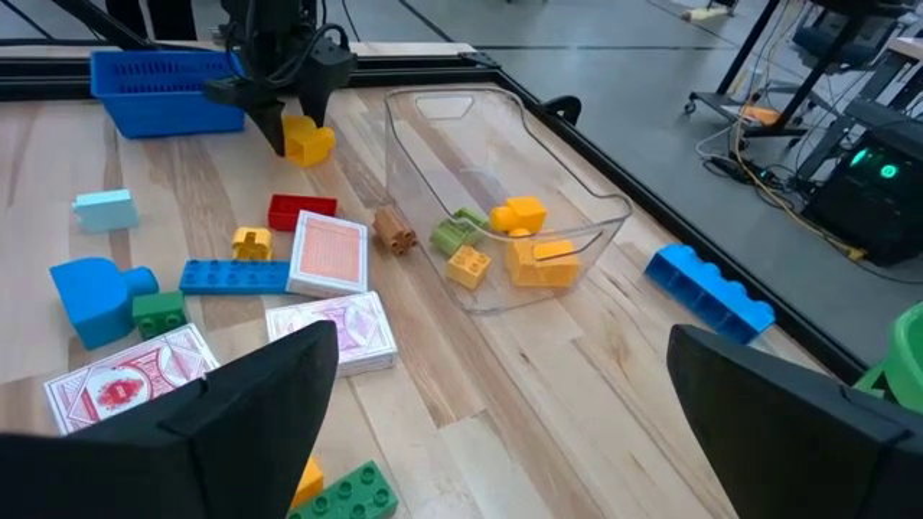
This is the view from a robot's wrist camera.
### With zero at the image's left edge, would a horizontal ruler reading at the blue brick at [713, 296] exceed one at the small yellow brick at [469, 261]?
yes

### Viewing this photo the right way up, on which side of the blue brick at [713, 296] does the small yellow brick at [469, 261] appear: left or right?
left

